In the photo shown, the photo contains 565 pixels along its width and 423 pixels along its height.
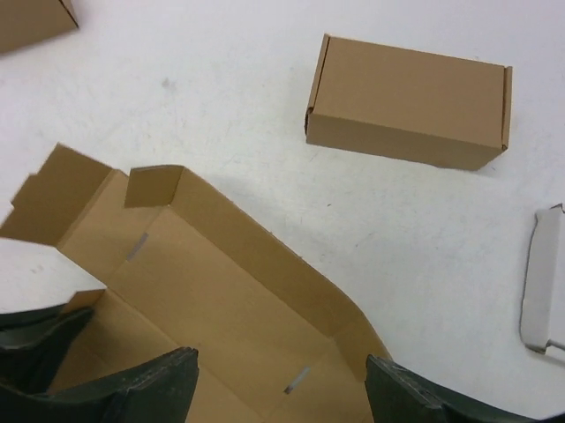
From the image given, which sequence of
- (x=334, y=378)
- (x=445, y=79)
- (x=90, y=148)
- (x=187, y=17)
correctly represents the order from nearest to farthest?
(x=334, y=378) → (x=445, y=79) → (x=90, y=148) → (x=187, y=17)

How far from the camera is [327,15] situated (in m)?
0.39

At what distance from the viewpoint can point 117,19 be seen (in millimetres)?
398

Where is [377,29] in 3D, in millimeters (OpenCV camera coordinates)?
(109, -204, 388)

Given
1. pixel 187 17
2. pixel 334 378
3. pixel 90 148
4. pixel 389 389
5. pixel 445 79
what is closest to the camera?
pixel 389 389

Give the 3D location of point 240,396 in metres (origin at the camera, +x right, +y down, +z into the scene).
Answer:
(-0.033, 0.153, 0.283)

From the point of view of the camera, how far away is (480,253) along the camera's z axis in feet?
1.04

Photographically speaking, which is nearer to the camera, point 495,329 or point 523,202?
point 495,329

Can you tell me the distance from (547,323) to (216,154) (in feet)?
1.07

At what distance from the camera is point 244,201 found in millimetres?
336

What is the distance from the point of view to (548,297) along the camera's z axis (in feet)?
0.93

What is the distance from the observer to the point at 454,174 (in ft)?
1.11

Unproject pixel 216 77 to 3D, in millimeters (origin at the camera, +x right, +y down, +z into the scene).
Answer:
(-69, -143, 374)

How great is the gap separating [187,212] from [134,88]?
6.65 inches

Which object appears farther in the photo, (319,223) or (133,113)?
(133,113)

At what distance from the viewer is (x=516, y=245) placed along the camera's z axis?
1.048 feet

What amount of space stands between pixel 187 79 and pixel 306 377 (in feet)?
1.04

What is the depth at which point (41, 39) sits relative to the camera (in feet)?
1.27

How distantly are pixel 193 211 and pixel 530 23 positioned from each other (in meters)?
0.42

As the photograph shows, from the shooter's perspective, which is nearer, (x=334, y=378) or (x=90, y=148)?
(x=334, y=378)

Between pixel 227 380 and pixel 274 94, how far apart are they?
0.28m

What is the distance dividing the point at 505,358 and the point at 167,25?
0.48 metres

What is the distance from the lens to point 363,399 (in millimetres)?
280
